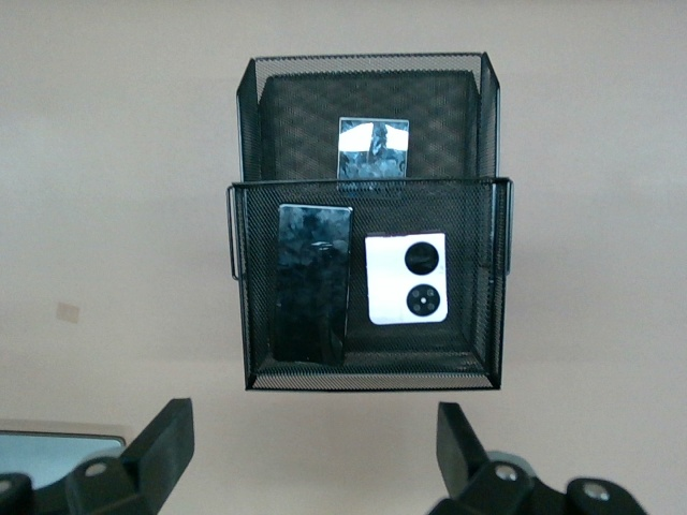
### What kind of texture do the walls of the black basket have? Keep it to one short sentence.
They are a fine mesh with lots of tiny holes.

### Is the slim black phone @ (313,281) more than 20 centimeters in width? (yes/no)
no

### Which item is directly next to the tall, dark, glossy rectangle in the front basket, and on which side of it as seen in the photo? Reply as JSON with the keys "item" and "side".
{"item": "white object with two black circles", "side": "right"}

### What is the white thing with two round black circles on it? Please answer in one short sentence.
It looks like a folding phone showing its two round black camera circles.

